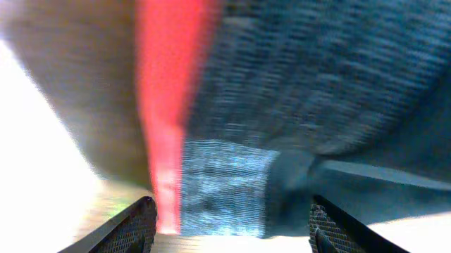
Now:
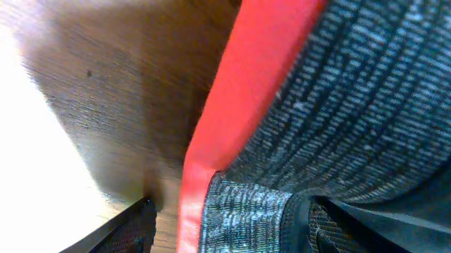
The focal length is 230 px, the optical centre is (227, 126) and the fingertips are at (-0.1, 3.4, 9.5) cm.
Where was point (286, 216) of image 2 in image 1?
[269, 181]
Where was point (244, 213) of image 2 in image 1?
[224, 179]
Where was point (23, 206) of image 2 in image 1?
out of view
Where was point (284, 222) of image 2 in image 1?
[267, 187]
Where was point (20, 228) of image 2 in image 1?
out of view
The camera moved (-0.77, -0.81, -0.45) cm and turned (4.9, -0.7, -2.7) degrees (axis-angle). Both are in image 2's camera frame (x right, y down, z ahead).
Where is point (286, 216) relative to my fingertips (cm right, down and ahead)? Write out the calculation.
Same point in image 1: (269, 181)
Lens distortion: small
Without the rotation = (269, 181) rotated by (-4.9, 0.7, 2.7) degrees = (270, 204)
Parallax in x = 270 - 286 = -16 px
Pixels from centre = 270 - 227 = 43 px
Depth = (focal length * move right - pixels from centre * move ahead) / parallax = (230 * (-0.77) - 43 * (-0.45)) / (-16) = (-177.1 - (-19.35)) / (-16) = -157.75 / (-16) = 9.9 cm
Right of the camera = (x - centre x) * depth / focal length = (286 - 227) * 9.9 / 230 = 2.5 cm
Down from the camera = (y - centre y) * depth / focal length = (216 - 126) * 9.9 / 230 = 3.9 cm
Offset = (right, down, depth) - fingertips = (2.5, 3.9, 9.9) - (-0.1, 3.4, 9.5) = (2.6, 0.5, 0.4) cm
Between the fingers? maybe
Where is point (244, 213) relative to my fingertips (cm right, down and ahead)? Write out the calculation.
Same point in image 1: (224, 179)
Lens distortion: small
Without the rotation = (224, 179) rotated by (-4.9, 0.7, 2.7) degrees = (224, 200)
Parallax in x = 224 - 244 = -20 px
Pixels from centre = 224 - 227 = -3 px
Depth = (focal length * move right - pixels from centre * move ahead) / parallax = (230 * (-0.77) - (-3) * (-0.45)) / (-20) = (-177.1 - 1.35) / (-20) = -178.45 / (-20) = 8.9 cm
Right of the camera = (x - centre x) * depth / focal length = (244 - 227) * 8.9 / 230 = 0.7 cm
Down from the camera = (y - centre y) * depth / focal length = (213 - 126) * 8.9 / 230 = 3.4 cm
Offset = (right, down, depth) - fingertips = (0.7, 3.4, 8.9) - (-0.1, 3.4, 9.5) = (0.8, 0.0, -0.6) cm
Between the fingers? yes
